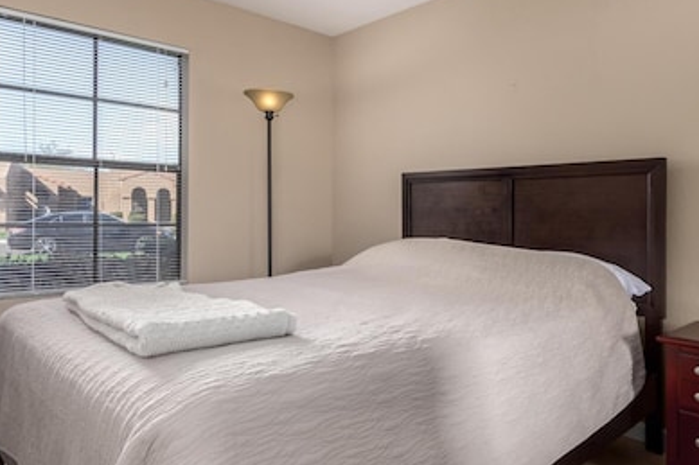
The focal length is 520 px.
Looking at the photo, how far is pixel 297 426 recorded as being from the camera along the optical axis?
109 centimetres

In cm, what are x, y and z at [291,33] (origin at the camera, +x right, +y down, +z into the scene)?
(-42, -154, 404)

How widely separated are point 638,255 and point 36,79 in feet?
11.0

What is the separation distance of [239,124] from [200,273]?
1070mm

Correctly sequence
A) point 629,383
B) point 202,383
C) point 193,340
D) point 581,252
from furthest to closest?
point 581,252 → point 629,383 → point 193,340 → point 202,383

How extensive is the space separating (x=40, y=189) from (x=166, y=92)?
3.13 ft

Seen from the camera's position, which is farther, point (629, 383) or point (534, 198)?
point (534, 198)

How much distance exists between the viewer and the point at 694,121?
2.18 m

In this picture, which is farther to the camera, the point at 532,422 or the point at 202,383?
the point at 532,422

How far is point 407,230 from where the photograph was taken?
352cm

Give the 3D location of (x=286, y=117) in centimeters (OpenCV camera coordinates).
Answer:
(-46, -88, 403)

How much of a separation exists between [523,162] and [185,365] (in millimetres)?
2282

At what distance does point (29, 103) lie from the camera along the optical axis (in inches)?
124

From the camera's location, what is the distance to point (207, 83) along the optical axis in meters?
3.65

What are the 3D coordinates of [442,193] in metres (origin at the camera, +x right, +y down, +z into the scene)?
(0.61, -0.25, 3.25)

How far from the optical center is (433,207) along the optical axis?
331cm

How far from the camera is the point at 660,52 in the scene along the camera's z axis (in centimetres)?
228

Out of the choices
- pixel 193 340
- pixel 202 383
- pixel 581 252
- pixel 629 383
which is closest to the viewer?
pixel 202 383

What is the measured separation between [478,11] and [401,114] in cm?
88

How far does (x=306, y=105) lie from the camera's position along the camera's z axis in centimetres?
414

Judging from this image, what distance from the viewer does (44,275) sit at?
10.6 feet

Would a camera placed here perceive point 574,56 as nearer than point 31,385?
No

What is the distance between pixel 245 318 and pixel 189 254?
2.30m
